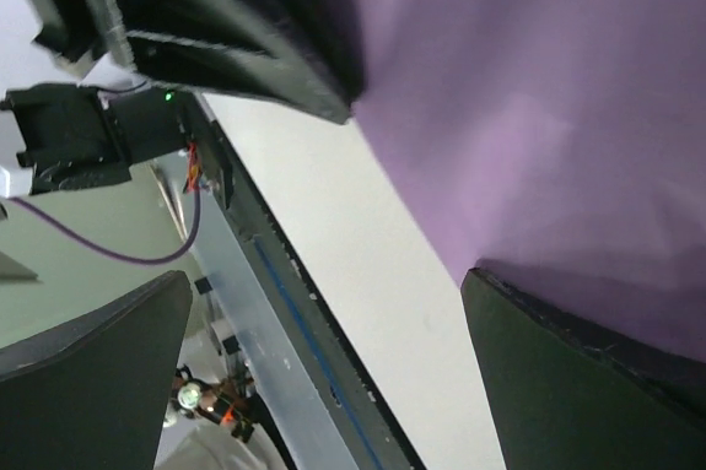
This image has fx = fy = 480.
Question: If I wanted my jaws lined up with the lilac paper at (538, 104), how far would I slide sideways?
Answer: Around 0.052 m right.

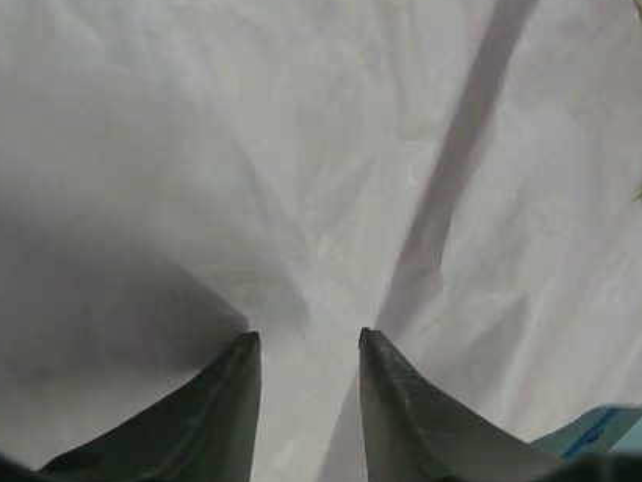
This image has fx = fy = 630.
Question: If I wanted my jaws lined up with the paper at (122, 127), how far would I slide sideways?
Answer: Around 0.025 m left.

